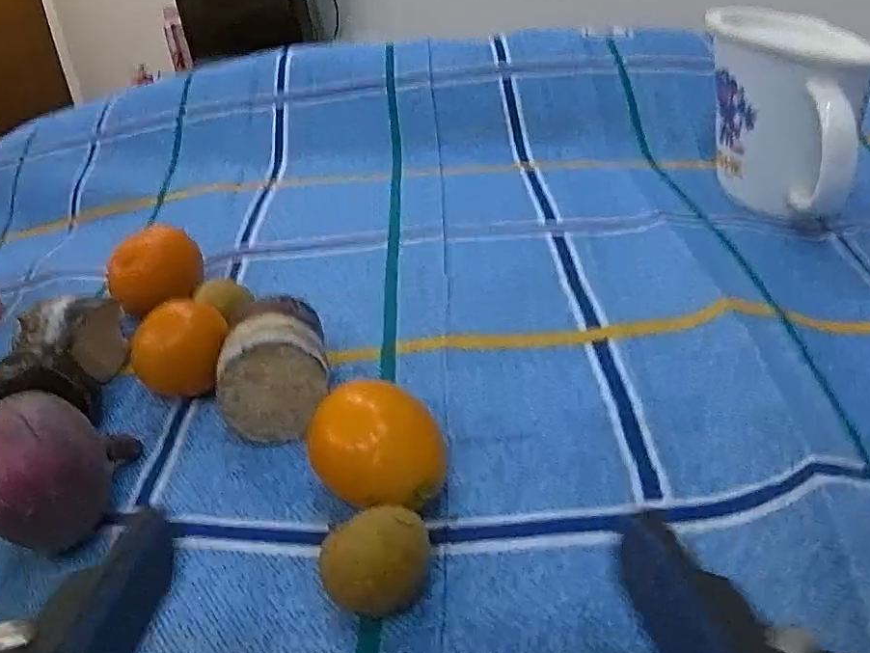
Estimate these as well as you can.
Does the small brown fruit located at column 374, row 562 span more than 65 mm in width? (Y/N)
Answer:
N
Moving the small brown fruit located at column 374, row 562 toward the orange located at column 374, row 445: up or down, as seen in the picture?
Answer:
up
